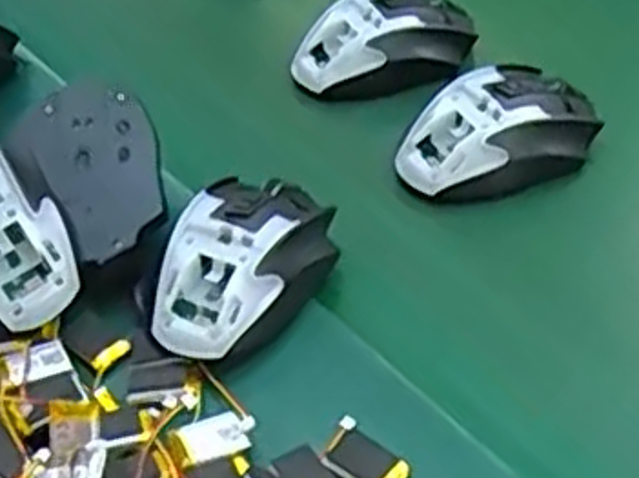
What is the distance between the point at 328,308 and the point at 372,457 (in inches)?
3.60

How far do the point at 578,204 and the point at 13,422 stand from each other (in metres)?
0.312

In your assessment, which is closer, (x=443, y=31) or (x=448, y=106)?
(x=448, y=106)

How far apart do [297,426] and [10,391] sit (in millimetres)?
125

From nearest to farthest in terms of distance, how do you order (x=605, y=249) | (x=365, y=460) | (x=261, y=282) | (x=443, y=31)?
1. (x=365, y=460)
2. (x=261, y=282)
3. (x=605, y=249)
4. (x=443, y=31)

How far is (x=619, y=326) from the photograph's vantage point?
1.640ft

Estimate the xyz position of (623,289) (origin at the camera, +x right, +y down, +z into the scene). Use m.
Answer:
(0.149, 0.025, 0.517)

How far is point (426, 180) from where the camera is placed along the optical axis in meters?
0.567

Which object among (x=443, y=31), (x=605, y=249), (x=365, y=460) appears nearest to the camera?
(x=365, y=460)

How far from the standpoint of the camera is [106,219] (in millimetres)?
528

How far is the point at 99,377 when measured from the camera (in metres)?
0.485

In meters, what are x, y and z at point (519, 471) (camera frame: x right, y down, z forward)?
(0.083, 0.096, 0.436)

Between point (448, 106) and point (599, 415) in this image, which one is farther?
point (448, 106)

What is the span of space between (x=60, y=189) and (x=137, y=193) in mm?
44

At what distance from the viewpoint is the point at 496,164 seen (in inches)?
22.07

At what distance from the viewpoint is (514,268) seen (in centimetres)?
53.9

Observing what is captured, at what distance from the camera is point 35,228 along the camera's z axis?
48.5 centimetres

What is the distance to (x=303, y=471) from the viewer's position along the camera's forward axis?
0.432 meters

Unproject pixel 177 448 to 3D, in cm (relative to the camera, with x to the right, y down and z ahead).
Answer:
(-6.0, 8.8, 44.1)

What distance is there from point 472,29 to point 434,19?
0.098 feet

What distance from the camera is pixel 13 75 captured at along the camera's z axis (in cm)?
67.9

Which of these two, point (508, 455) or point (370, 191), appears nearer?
point (508, 455)

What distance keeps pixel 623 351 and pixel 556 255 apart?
0.074 m
